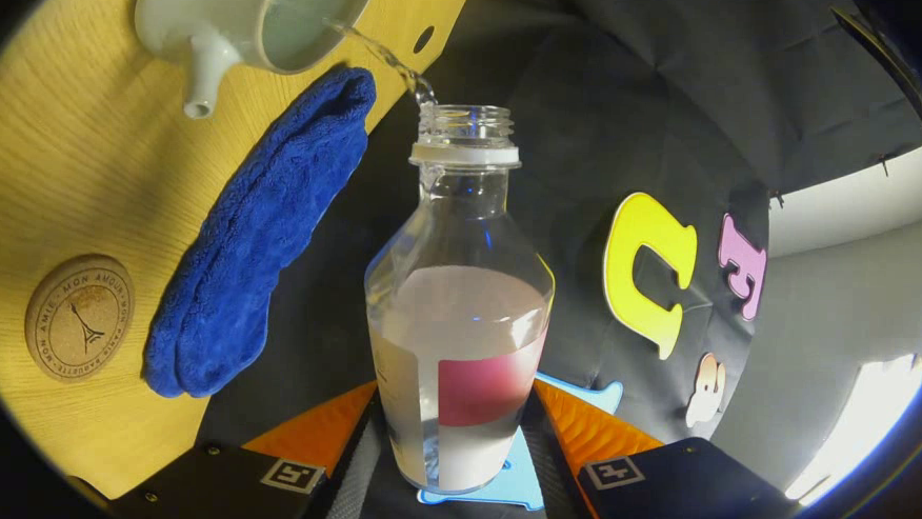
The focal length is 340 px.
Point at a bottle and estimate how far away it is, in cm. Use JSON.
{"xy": [460, 284], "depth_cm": 8.0}
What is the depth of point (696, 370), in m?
0.610
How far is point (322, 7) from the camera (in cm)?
9.9
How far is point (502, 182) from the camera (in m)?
0.085
